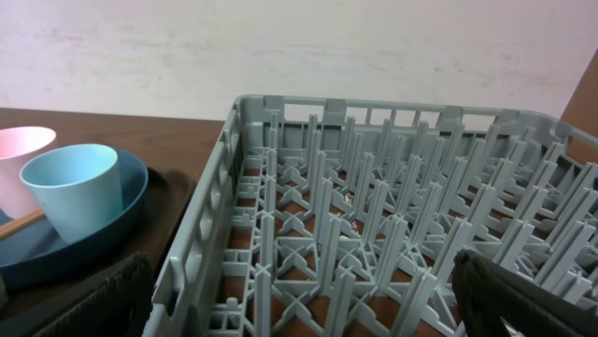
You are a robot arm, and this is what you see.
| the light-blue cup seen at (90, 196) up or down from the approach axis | down |
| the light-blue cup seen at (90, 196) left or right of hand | left |
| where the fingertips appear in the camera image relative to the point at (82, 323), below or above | above |
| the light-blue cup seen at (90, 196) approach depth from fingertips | 16.3 centimetres |
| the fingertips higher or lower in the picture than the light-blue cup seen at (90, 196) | lower |
